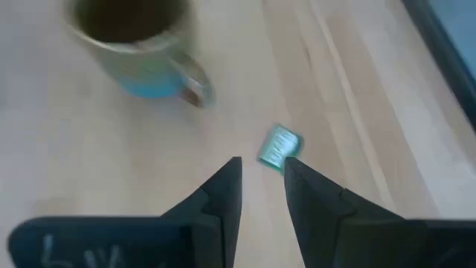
[request] Which way should the wrist camera pan, right or left, to push the mug out of the image soonest?
[reply] right
[request] If you had to nudge the mug out of the gripper's reach, which direction, right or left, in the camera frame would you nudge it?
[reply] left
